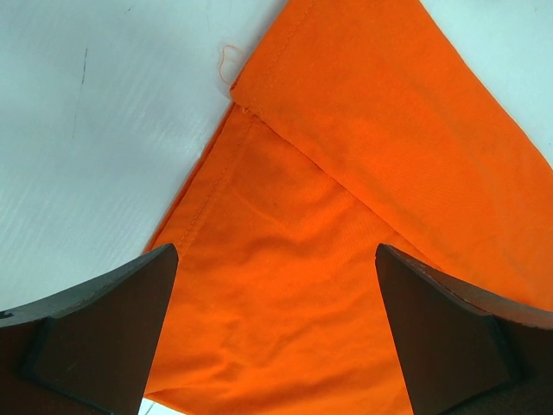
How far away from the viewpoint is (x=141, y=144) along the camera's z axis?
0.182m

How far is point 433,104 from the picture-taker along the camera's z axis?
234 millimetres

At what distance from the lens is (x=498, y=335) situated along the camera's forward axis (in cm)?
6.7

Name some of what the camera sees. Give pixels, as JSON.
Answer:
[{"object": "loose thread", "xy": [222, 63]}]

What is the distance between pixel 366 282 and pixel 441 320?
0.171 m

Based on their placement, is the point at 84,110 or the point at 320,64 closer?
the point at 84,110

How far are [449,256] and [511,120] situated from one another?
4.58 inches

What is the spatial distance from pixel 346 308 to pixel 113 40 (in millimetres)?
227

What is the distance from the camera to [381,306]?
0.271m

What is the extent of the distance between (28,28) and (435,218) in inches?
10.81

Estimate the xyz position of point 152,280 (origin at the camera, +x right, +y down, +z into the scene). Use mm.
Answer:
(-46, 24, 122)

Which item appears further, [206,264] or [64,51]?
[206,264]

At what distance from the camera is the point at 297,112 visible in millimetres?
203

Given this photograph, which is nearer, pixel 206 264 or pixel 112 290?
pixel 112 290

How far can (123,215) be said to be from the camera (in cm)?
18.9

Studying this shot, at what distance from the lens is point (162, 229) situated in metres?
0.199

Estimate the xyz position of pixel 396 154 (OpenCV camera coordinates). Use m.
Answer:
(0.082, -0.041, 0.235)

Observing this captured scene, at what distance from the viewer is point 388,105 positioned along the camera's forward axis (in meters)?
0.223
